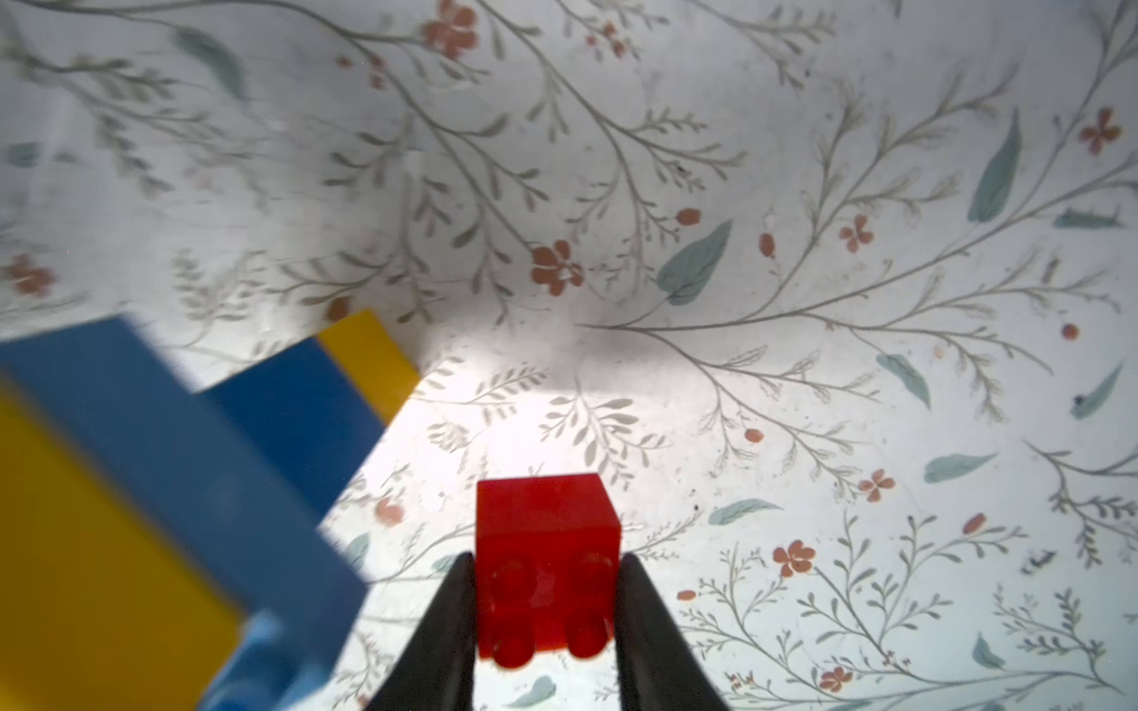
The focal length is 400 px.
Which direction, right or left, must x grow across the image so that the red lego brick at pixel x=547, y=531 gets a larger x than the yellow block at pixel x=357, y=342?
right
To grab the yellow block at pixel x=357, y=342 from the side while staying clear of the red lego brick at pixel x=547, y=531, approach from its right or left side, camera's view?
left
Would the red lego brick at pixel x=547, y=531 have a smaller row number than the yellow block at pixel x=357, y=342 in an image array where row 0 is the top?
no
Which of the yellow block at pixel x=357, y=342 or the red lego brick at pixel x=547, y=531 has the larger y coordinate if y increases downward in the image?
the red lego brick
